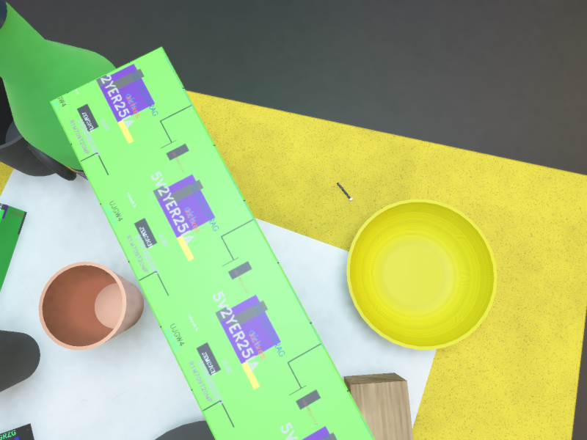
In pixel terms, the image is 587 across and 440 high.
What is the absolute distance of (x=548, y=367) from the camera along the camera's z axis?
0.477 meters

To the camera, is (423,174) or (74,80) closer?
(74,80)

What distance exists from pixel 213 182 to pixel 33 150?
303 millimetres

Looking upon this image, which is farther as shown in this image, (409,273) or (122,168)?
(409,273)

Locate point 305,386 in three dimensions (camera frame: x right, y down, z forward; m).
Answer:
(0.005, 0.066, 0.194)

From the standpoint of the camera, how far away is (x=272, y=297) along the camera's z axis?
7.89 inches

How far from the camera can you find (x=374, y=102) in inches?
59.56

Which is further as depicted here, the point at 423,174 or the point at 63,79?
the point at 423,174

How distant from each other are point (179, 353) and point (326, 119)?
53.69 inches

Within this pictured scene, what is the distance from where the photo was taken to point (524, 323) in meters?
0.484

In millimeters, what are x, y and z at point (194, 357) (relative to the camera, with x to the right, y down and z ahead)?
(-40, 55, 196)

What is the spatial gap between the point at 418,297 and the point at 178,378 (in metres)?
0.248

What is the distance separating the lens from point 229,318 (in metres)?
0.199

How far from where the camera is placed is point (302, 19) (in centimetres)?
156.1

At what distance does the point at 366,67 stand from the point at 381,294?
1.193 metres

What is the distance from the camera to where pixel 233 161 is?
1.681ft

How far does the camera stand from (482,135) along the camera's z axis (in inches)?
58.86
